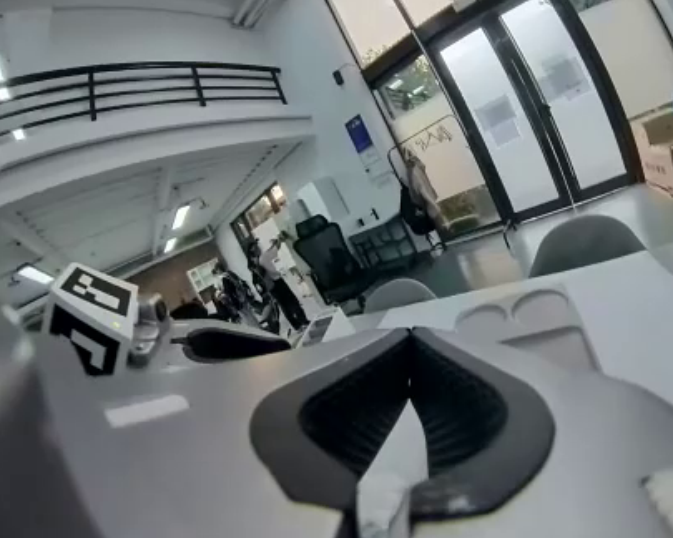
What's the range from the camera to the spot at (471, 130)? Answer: 212 centimeters
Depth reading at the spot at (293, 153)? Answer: 375 centimeters
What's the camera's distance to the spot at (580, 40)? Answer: 91 centimeters
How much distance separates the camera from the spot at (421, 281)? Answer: 254 centimeters
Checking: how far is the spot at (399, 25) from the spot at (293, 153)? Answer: 242 centimeters
